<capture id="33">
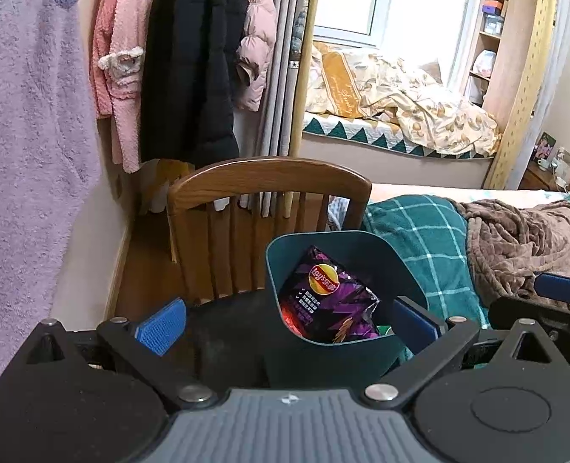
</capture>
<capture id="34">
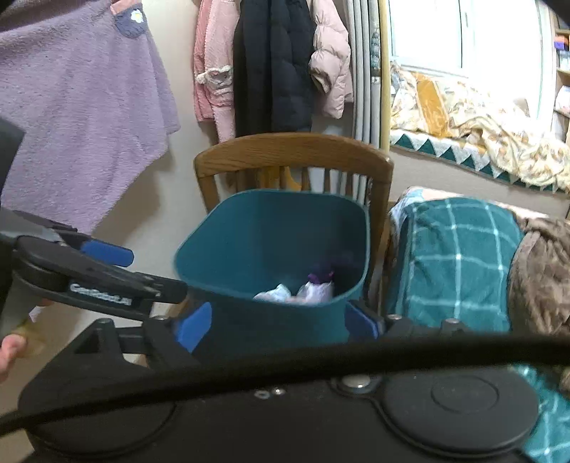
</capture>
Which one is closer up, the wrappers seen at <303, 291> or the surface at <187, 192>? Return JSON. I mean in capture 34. {"estimate": "wrappers seen at <303, 291>"}
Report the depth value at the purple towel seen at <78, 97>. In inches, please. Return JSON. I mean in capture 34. {"estimate_in": 16.2}
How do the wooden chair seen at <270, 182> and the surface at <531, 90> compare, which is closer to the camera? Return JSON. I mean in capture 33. {"estimate": "wooden chair seen at <270, 182>"}
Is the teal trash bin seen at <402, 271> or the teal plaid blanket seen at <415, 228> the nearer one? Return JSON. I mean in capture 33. {"estimate": "teal trash bin"}
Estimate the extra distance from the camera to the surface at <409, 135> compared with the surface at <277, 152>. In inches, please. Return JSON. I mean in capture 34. {"estimate_in": 28.1}
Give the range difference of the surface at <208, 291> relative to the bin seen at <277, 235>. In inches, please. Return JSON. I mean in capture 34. {"estimate_in": -8.2}
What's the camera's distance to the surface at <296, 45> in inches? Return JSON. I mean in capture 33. {"estimate_in": 47.3}
